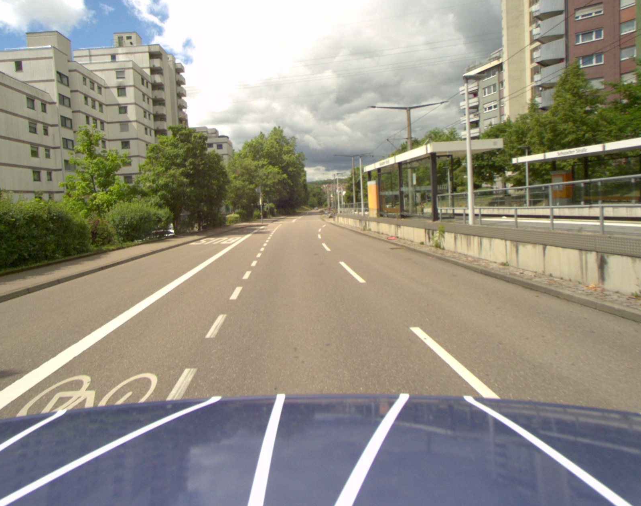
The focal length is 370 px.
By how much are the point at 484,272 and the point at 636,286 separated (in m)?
3.31

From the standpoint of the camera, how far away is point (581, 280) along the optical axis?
21.9ft

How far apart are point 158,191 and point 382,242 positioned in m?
15.2

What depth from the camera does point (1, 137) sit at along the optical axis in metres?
32.4

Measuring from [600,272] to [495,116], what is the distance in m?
67.4

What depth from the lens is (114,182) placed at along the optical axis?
21905mm

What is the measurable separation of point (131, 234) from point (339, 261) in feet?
37.6

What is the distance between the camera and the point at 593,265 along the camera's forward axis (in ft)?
20.9

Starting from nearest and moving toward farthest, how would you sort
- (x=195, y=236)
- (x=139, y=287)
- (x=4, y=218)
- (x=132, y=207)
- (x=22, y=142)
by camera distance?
(x=139, y=287)
(x=4, y=218)
(x=132, y=207)
(x=195, y=236)
(x=22, y=142)

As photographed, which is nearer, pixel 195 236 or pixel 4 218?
pixel 4 218

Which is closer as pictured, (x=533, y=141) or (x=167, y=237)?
(x=167, y=237)

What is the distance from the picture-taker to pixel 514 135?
36.7 m

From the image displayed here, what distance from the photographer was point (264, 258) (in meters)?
12.9

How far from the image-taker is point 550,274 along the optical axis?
743cm

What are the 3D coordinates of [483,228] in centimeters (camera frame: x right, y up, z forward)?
(455, 75, 1097)

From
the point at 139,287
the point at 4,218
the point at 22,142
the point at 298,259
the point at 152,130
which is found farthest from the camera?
the point at 152,130

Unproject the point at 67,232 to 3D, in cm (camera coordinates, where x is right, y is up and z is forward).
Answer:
(-877, 69, 1170)

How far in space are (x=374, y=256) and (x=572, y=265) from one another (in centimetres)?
645

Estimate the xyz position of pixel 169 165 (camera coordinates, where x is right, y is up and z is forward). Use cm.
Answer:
(-1138, 651, 2573)

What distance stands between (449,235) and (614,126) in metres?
27.4

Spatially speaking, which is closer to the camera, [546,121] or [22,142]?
[546,121]

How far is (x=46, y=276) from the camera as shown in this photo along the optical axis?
9381mm

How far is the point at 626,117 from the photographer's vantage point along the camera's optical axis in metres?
29.7
